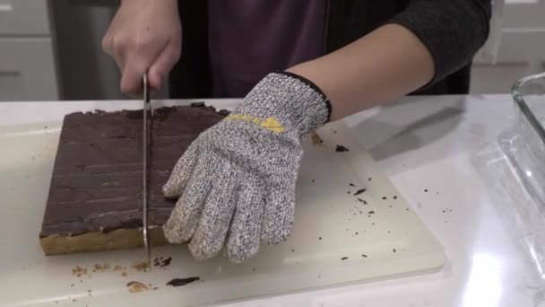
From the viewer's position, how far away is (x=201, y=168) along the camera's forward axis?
0.63 metres

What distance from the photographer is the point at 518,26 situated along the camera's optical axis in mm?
1496

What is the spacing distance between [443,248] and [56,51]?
43.2 inches

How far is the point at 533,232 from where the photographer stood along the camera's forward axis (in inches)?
28.8

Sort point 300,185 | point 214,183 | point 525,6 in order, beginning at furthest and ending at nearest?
point 525,6
point 300,185
point 214,183

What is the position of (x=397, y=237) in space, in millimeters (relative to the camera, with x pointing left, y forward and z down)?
(-143, 708, 96)

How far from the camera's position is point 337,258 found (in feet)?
2.22

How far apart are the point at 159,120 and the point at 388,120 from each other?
0.35 m

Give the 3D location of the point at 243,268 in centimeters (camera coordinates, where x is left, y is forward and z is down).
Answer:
(3, 66, 12)

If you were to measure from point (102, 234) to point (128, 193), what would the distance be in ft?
0.20

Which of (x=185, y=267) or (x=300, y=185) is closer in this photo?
(x=185, y=267)

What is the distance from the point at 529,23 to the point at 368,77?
0.91 m

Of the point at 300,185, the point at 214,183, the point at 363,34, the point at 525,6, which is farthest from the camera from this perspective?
the point at 525,6

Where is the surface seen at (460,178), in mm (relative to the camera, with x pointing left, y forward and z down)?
(-248, 815, 33)

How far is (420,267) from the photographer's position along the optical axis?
0.67m

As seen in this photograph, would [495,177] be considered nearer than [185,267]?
No

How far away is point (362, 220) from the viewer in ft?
2.39

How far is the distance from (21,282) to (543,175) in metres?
0.65

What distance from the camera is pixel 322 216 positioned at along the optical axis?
733 mm

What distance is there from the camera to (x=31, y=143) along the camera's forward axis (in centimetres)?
83

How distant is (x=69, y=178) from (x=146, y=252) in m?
0.13

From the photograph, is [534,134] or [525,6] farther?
[525,6]

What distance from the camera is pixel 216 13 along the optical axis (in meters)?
1.05
